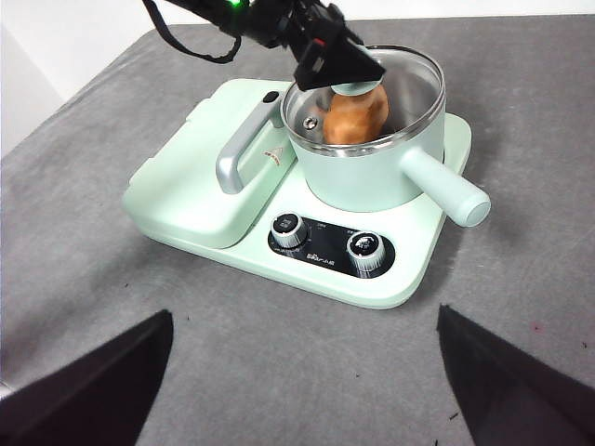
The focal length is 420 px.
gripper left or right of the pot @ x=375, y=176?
left
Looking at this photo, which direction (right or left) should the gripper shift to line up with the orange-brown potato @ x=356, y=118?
right
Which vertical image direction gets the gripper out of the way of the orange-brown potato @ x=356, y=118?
down
